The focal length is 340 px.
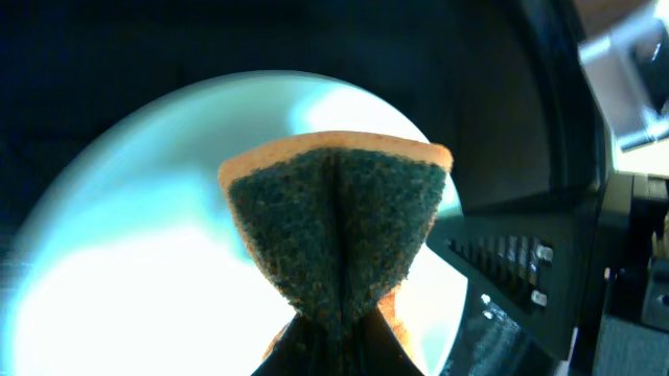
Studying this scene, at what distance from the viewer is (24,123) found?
0.105 meters

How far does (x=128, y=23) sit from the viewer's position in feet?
0.374

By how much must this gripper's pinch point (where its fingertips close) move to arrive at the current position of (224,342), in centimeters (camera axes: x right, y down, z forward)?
(-4.9, 3.4, 5.4)

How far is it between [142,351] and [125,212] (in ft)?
0.183

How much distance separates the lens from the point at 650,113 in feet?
0.347

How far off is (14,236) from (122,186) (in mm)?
35

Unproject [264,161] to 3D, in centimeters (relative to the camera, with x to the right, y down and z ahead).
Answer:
(-1.7, -0.7, 8.1)

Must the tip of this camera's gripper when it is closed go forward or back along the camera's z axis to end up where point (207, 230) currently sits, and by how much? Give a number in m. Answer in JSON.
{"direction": "forward", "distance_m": 0.046}

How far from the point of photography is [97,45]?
4.37 inches

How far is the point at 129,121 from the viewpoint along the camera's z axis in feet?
0.404

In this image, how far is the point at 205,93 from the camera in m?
0.131

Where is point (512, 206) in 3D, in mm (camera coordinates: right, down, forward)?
(76, 8, 147)

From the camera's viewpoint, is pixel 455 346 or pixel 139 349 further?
pixel 455 346

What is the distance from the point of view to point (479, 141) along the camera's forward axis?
8.08 inches

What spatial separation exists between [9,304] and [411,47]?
191mm

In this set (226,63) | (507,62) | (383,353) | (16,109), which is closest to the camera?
(383,353)

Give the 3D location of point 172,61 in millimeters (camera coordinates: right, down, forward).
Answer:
(-60, -46, 122)

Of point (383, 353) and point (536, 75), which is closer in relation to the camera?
point (383, 353)

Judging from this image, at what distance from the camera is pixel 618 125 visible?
0.111m

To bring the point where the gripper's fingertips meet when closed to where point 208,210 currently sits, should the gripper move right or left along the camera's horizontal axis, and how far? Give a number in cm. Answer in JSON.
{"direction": "left", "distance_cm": 5.3}

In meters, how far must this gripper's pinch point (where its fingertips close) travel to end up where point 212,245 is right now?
0.071

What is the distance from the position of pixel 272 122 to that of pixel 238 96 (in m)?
0.017

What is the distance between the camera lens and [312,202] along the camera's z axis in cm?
8.1

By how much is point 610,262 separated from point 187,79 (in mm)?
168

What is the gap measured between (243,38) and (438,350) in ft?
0.665

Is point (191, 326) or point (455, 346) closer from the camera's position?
point (191, 326)

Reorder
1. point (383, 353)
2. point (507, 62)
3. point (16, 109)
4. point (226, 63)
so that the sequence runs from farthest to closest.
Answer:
point (507, 62)
point (226, 63)
point (16, 109)
point (383, 353)
